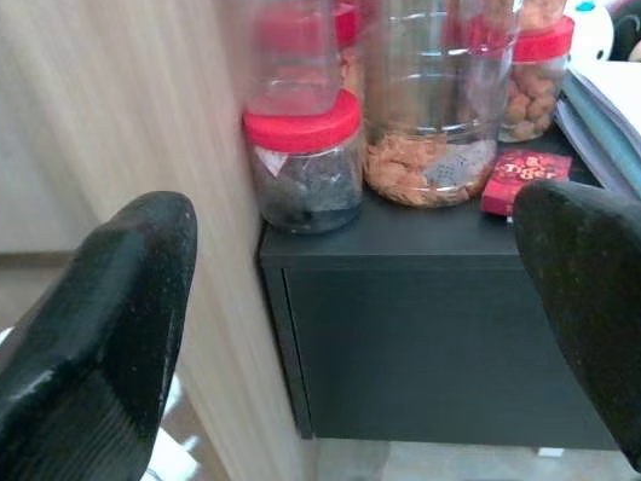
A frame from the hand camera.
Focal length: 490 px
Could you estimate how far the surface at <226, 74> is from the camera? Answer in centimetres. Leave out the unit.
34.7
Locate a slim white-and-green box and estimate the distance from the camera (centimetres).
Not in frame
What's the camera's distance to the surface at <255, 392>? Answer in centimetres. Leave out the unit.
43.1
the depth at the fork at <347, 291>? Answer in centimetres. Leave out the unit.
Not found
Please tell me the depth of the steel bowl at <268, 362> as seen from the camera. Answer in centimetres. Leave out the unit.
No steel bowl in this image
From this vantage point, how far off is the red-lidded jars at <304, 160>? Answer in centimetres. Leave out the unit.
36.9
